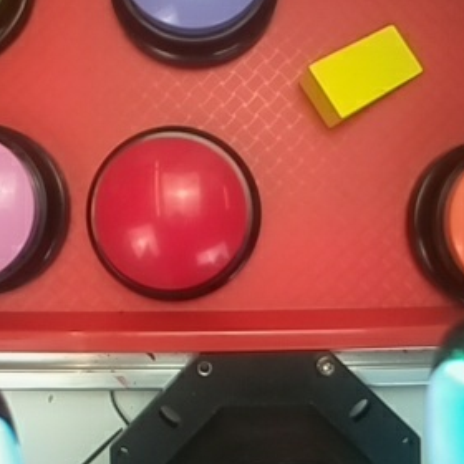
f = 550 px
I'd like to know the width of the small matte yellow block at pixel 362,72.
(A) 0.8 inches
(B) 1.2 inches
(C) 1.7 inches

B

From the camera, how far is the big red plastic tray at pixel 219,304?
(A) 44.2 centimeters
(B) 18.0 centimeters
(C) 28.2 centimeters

C

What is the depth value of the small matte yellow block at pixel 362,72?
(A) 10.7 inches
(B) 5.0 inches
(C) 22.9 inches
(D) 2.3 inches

A

